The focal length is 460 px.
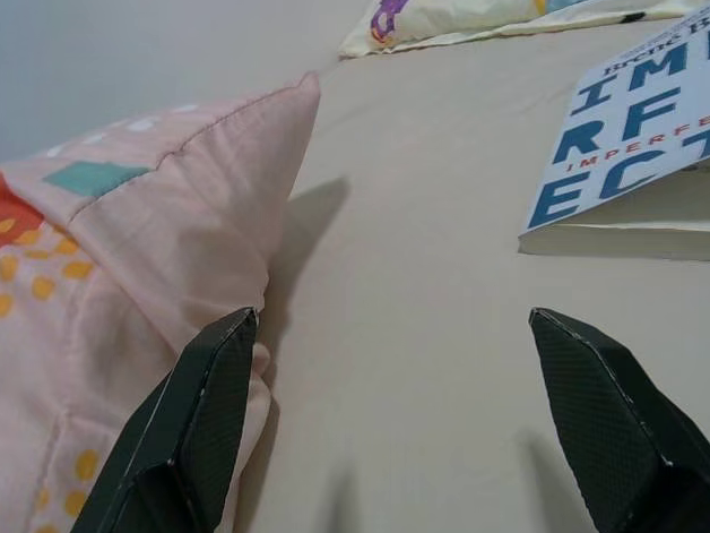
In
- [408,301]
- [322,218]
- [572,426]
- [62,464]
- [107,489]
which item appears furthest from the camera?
[322,218]

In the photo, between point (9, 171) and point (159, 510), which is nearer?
point (159, 510)

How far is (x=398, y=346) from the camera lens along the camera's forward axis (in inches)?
10.02

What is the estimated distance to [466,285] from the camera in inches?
10.42

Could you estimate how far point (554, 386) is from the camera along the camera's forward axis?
10.1 cm

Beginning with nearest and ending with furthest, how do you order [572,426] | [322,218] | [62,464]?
[572,426], [62,464], [322,218]

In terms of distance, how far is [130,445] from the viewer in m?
0.07

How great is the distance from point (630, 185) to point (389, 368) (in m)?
0.15

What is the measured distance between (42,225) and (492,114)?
14.67 inches

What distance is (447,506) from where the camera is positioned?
183mm

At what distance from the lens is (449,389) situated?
0.719ft

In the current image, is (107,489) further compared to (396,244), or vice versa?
(396,244)

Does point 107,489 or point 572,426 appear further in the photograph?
point 572,426

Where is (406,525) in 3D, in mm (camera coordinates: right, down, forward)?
(21, 106, 185)

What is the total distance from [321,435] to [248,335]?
0.15 m

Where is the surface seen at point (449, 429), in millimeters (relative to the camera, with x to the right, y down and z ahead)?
(43, 74, 205)

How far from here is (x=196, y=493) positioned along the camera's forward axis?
2.78 inches

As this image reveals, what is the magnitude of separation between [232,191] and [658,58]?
0.29 m

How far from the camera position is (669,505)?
67 millimetres

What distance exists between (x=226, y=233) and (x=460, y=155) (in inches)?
9.23

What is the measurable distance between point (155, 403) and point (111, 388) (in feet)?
0.36

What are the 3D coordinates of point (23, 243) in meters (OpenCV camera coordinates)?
(-0.142, -0.010, 0.191)

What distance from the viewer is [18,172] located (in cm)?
21.4
